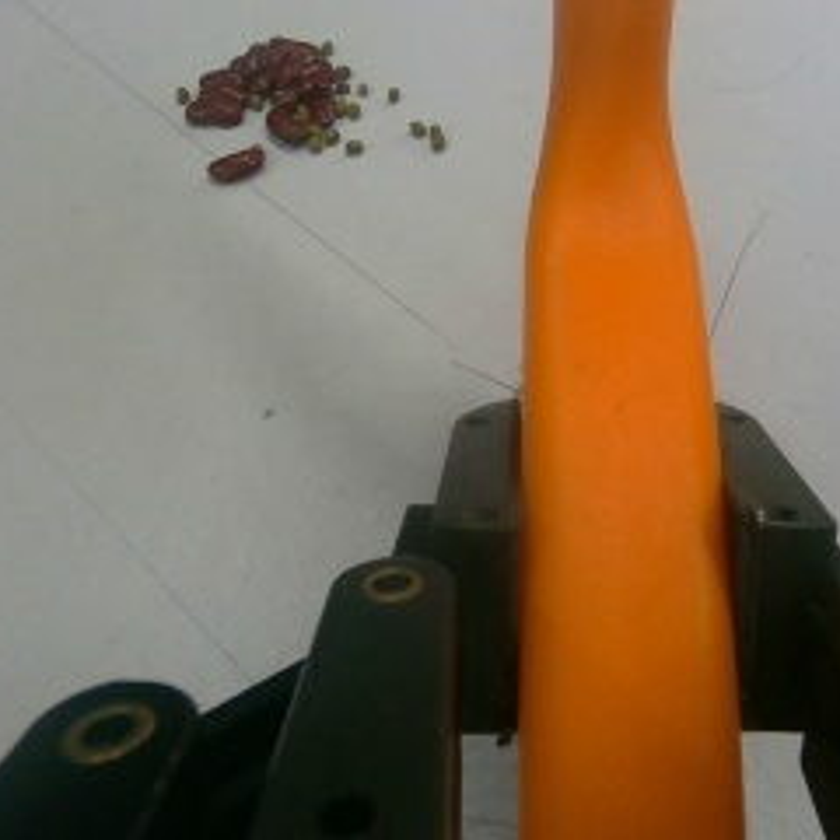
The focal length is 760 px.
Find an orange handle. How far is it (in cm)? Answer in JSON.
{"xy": [631, 771], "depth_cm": 7.2}
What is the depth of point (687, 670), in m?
0.076
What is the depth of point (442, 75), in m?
0.261
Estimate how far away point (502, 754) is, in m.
0.160
